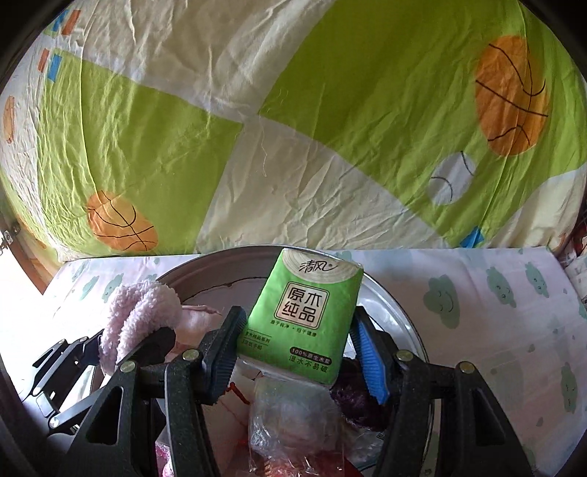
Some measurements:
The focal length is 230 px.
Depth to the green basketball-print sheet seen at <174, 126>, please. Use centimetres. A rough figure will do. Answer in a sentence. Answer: The distance between the lens and the green basketball-print sheet seen at <174, 126> is 17 cm.
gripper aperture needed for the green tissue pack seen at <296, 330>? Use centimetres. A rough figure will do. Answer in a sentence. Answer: The breadth of the green tissue pack seen at <296, 330> is about 5 cm.
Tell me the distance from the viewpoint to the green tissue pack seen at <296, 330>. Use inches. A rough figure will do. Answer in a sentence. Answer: Along the camera's viewing axis, the green tissue pack seen at <296, 330> is 4 in out.
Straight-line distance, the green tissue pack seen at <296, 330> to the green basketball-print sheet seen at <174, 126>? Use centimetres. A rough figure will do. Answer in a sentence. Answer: The distance from the green tissue pack seen at <296, 330> to the green basketball-print sheet seen at <174, 126> is 21 cm.
